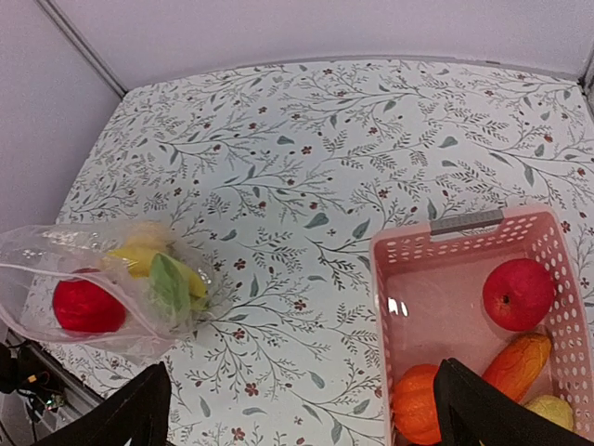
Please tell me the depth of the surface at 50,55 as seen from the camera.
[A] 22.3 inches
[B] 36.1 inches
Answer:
[A] 22.3 inches
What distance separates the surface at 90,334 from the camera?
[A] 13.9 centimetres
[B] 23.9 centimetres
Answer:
[B] 23.9 centimetres
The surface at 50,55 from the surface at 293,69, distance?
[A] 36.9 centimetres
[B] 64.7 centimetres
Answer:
[B] 64.7 centimetres
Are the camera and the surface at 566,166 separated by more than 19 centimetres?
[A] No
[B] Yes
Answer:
[B] Yes
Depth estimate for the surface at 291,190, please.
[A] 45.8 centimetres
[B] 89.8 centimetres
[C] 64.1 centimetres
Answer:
[A] 45.8 centimetres
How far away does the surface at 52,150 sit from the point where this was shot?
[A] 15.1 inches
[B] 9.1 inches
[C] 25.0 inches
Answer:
[C] 25.0 inches
